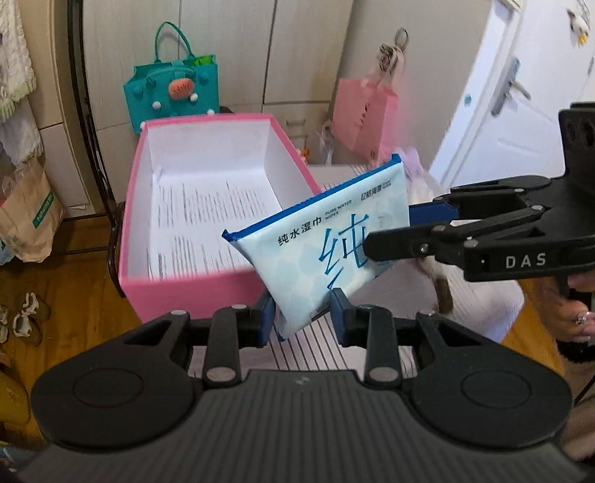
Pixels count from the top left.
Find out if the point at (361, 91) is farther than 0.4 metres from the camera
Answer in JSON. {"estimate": true}
